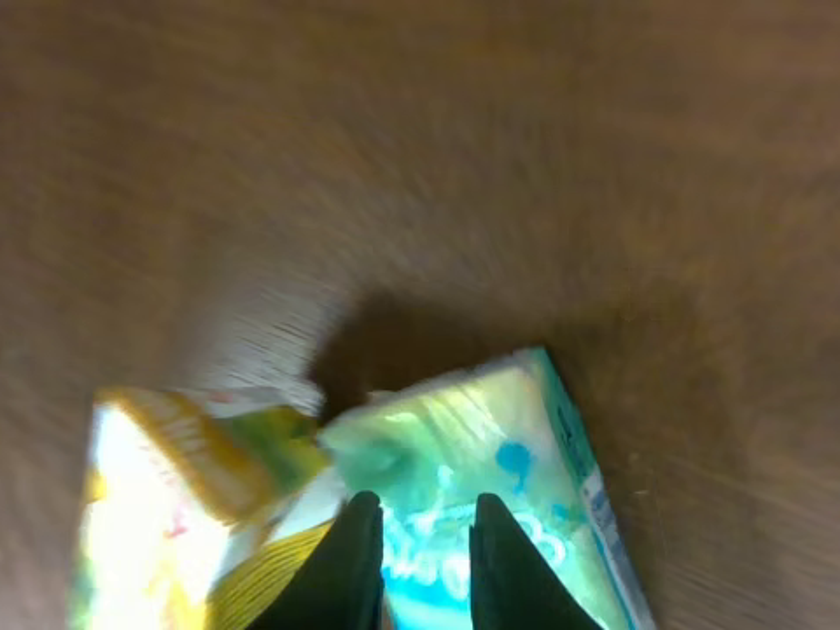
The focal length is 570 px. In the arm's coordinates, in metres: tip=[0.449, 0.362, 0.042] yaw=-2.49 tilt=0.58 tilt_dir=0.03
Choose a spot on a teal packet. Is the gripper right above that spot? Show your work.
Teal packet: at (473, 434)
Where the gripper would land: (475, 475)
Error right in the image ~ 0.000 m
Error up in the image ~ 0.008 m
Image right, in the arm's axes = (cos(yaw), sin(yaw)) = (cos(-2.49), sin(-2.49)) = (-0.795, -0.606)
Image up, in the arm's axes = (-sin(yaw), cos(yaw)) = (0.606, -0.795)
Move = error right * image right + error up * image up = 0.000 * (-0.795, -0.606) + 0.008 * (0.606, -0.795) = (0.005, -0.006) m
Goal = tip + move = (0.449, 0.362) + (0.005, -0.006) = (0.454, 0.356) m
Distance to move = sqrt(0.005**2 + (-0.006)**2) = 0.008 m
Lined up (within 0.02 m)? 0.008 < 0.02, so yes
